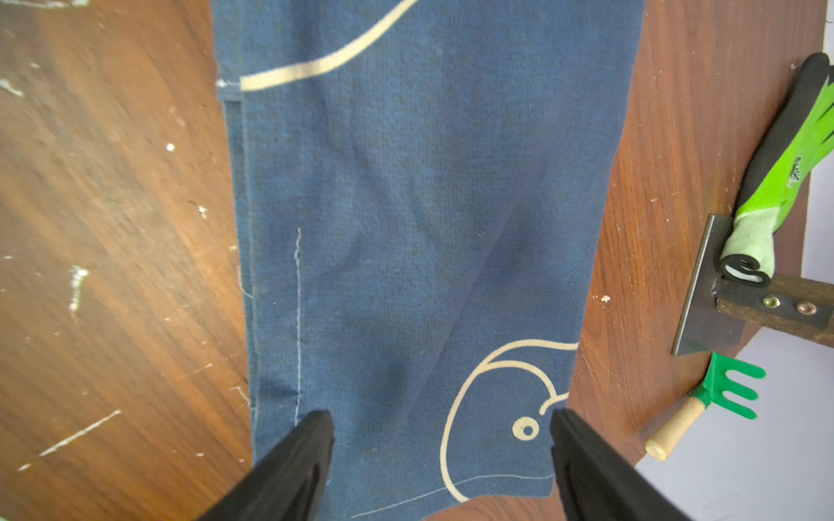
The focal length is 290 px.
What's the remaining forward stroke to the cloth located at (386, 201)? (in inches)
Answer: Looks like 2.4 in.
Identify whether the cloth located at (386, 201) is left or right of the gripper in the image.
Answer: I'm going with left.
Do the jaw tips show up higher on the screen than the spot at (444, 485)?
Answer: Yes.
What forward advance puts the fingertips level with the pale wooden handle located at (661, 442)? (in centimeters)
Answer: Around 14.3 cm to go.
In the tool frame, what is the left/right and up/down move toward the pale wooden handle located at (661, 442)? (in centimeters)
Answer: It's 25.3 cm right and 22.0 cm down.
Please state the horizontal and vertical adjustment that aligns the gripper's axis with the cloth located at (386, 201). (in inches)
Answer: Move the gripper 0.8 in left and 2.1 in up.
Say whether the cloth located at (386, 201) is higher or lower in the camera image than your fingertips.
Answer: The cloth located at (386, 201) is higher in the camera image.
